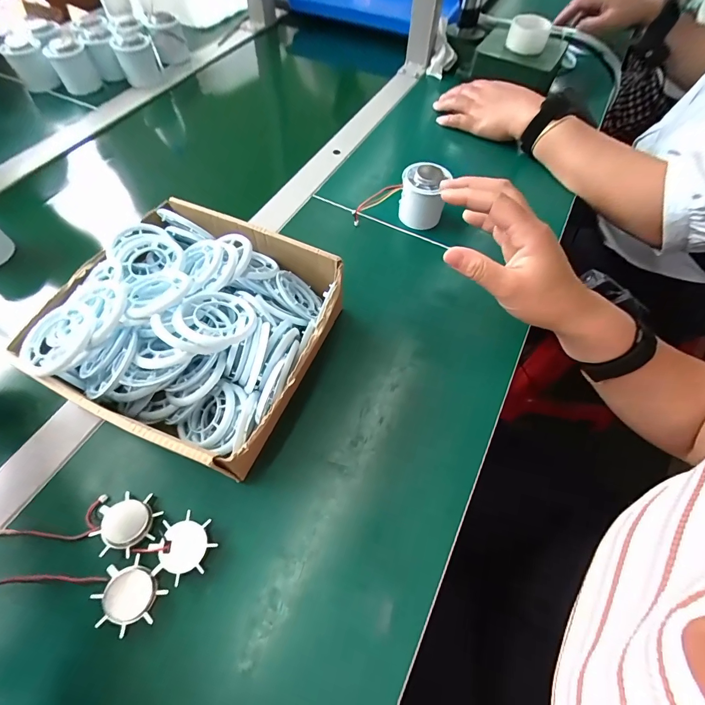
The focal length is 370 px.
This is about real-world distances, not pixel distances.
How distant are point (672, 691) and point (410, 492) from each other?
0.17m

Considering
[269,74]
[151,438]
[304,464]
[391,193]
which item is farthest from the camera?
[269,74]

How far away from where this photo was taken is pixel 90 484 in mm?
307

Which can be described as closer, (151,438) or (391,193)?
(151,438)

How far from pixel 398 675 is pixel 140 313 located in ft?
0.98

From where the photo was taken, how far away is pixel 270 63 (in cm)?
77.5

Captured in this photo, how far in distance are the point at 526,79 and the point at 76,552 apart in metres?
0.84

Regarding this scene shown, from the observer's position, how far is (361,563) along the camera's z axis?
271mm

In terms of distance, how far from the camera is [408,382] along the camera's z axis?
0.34 m

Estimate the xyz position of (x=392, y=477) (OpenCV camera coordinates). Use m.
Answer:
(0.032, 0.102, 0.298)

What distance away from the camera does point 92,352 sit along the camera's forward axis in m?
0.26

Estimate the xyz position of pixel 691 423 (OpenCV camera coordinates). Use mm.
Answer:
(316, 67, 341)

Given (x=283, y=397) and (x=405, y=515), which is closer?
(x=283, y=397)

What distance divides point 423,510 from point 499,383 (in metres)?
0.14

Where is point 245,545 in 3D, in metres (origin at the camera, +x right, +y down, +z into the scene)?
(-0.078, 0.141, 0.268)

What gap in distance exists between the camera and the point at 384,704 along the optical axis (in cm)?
22.9

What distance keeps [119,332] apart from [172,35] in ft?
2.04

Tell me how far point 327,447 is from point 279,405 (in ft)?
0.24

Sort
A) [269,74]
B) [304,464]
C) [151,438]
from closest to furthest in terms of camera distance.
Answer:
[151,438] < [304,464] < [269,74]

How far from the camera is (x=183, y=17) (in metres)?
0.68

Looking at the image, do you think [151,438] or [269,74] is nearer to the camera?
[151,438]

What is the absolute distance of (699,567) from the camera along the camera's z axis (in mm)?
187

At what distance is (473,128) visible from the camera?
21.02 inches
